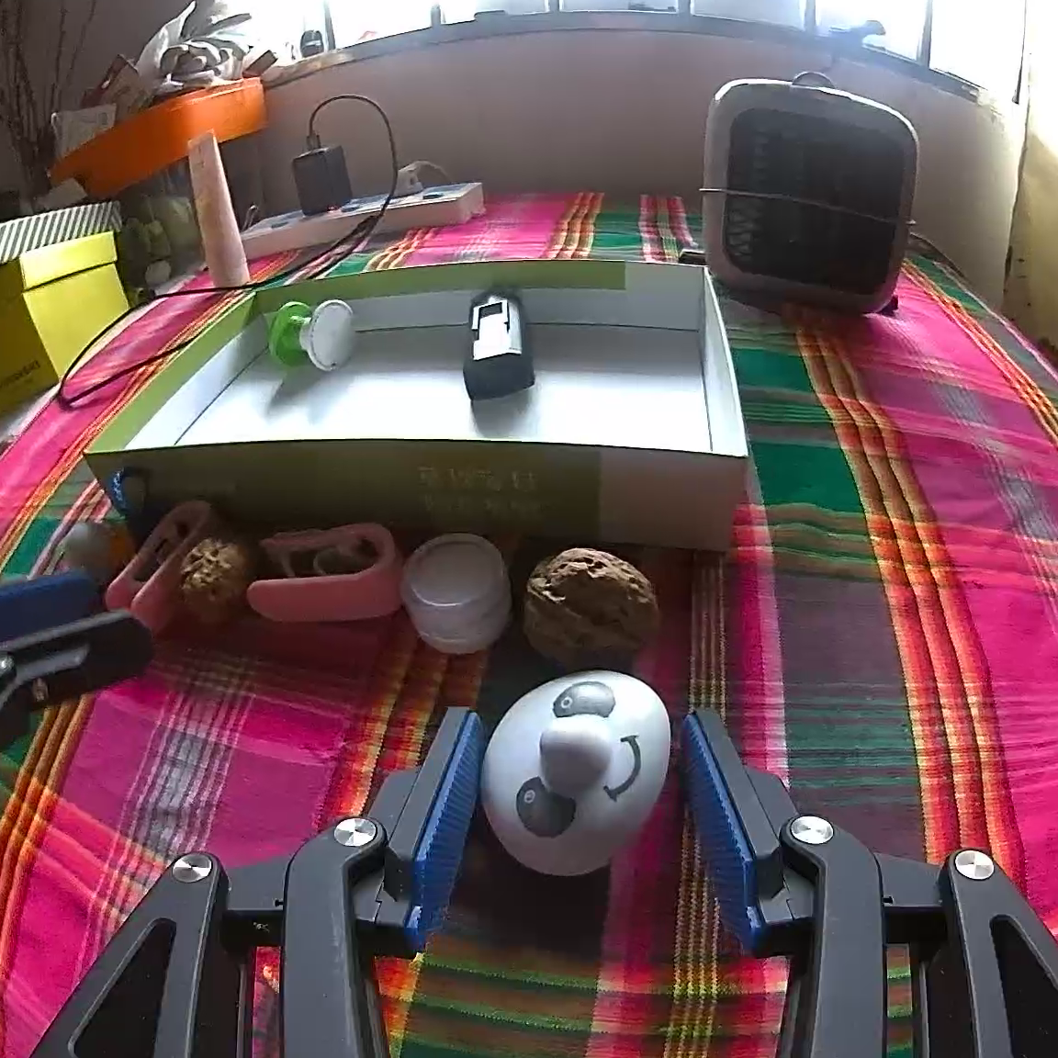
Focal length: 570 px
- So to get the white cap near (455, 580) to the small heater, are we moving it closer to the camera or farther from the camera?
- farther
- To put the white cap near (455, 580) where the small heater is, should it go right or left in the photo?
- right
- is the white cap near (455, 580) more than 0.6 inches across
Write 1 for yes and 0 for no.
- 1
